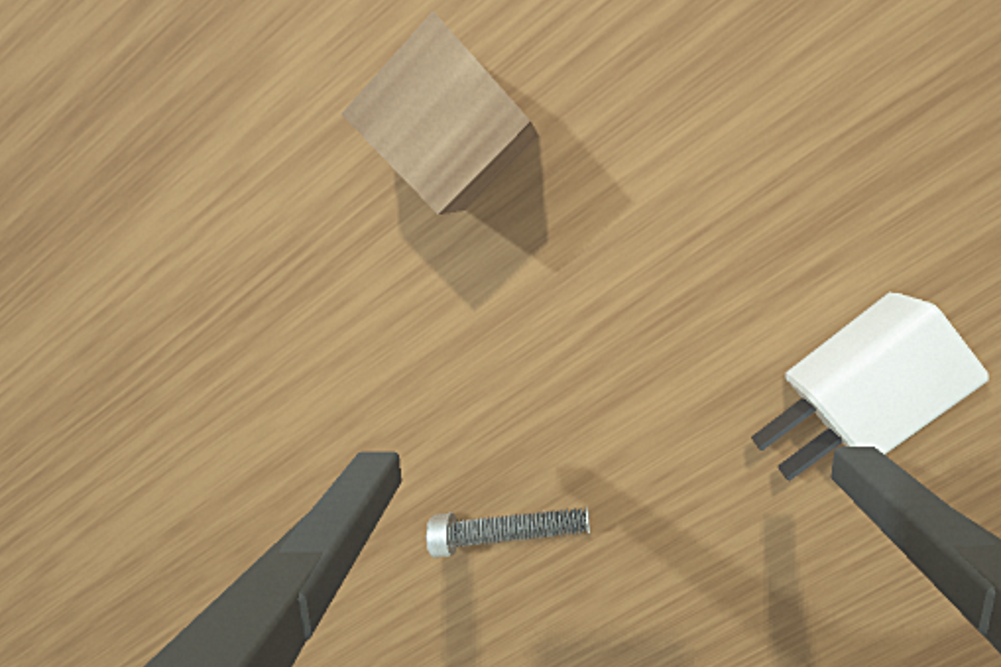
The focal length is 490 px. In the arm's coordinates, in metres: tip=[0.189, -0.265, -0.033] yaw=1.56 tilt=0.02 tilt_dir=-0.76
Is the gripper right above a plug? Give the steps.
Plug: at (878, 380)
Spot straight below the gripper: (603, 385)
Gap right in the image ≈ 0.069 m
Gap up in the image ≈ 0.009 m
Image right, in the arm's axes = (cos(yaw), sin(yaw)) = (cos(1.56), sin(1.56)) = (0.011, 1.000)
Image up, in the arm's axes = (-sin(yaw), cos(yaw)) = (-1.000, 0.011)
Move = gap right × image right + gap up × image up = 0.069 × (0.011, 1.000) + 0.009 × (-1.000, 0.011) = (-0.008, 0.069) m
Target = tip + move = (0.189, -0.265) + (-0.008, 0.069) = (0.181, -0.196) m
Length of the move = √((-0.008)² + 0.069²) = 0.069 m
Lined up (within 0.02 m)? 0.069 ≥ 0.02, so no
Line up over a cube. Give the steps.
Cube: at (441, 119)
Spot straight below the gripper: (603, 385)
Gap right in the image ≈ -0.035 m
Gap up in the image ≈ 0.072 m
Image right, in the arm's axes = (cos(yaw), sin(yaw)) = (cos(1.56), sin(1.56)) = (0.011, 1.000)
Image up, in the arm's axes = (-sin(yaw), cos(yaw)) = (-1.000, 0.011)
Move = gap right × image right + gap up × image up = -0.035 × (0.011, 1.000) + 0.072 × (-1.000, 0.011) = (-0.072, -0.034) m
Target = tip + move = (0.189, -0.265) + (-0.072, -0.034) = (0.117, -0.299) m
Length of the move = √((-0.072)² + (-0.034)²) = 0.080 m
Lined up to begin with (within 0.02 m)? 0.080 ≥ 0.02, so no
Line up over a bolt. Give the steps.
Bolt: at (500, 528)
Spot straight below the gripper: (603, 385)
Gap right in the image ≈ -0.032 m
Gap up in the image ≈ -0.043 m
Image right, in the arm's axes = (cos(yaw), sin(yaw)) = (cos(1.56), sin(1.56)) = (0.011, 1.000)
Image up, in the arm's axes = (-sin(yaw), cos(yaw)) = (-1.000, 0.011)
Move = gap right × image right + gap up × image up = -0.032 × (0.011, 1.000) + (-0.043) × (-1.000, 0.011) = (0.043, -0.032) m
Target = tip + move = (0.189, -0.265) + (0.043, -0.032) = (0.232, -0.297) m
Length of the move = √(0.043² + (-0.032)²) = 0.054 m
Lined up to begin with (within 0.02 m)? 0.054 ≥ 0.02, so no
